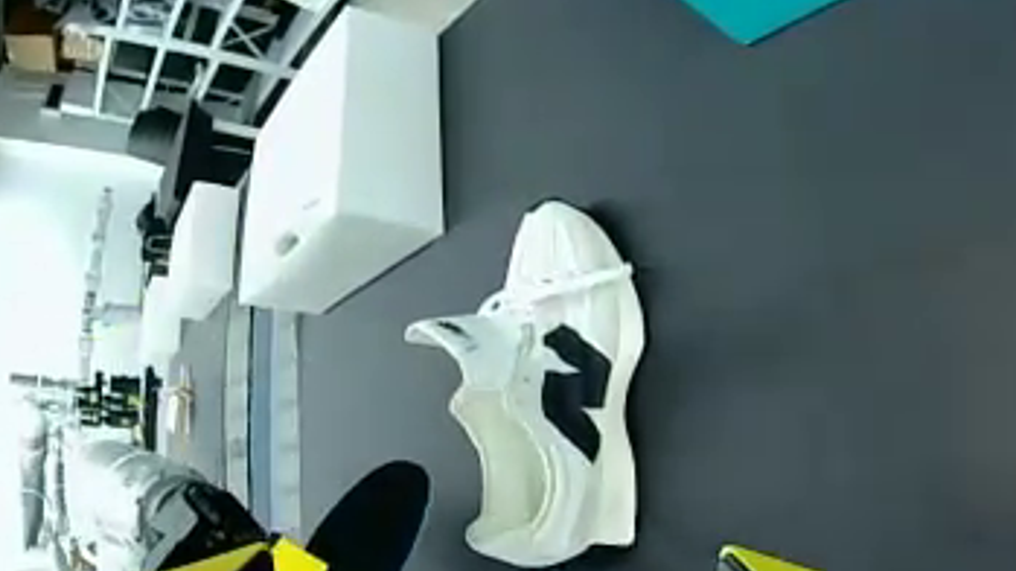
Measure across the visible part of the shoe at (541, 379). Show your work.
True size ≈ 23.1 cm
Opposite edges: (507, 265), (590, 544)
Apparent size = √((590 - 507)² + (544 - 265)²) = 291 px
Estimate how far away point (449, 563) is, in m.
0.636
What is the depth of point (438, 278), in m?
0.709
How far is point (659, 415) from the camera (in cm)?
44.6
